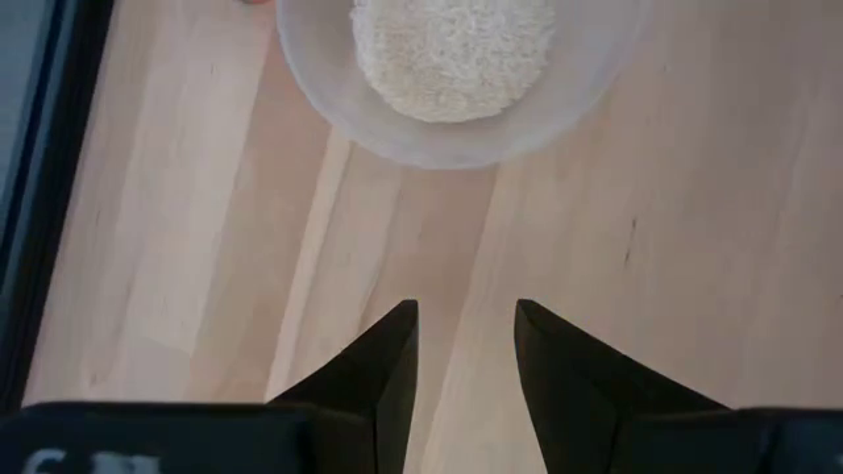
Wrist image vertical direction from the gripper axis for the bowl at pixel (455, 73)	Up.
the bowl at pixel (455, 73) along-axis offset from fingertips	134 millimeters.
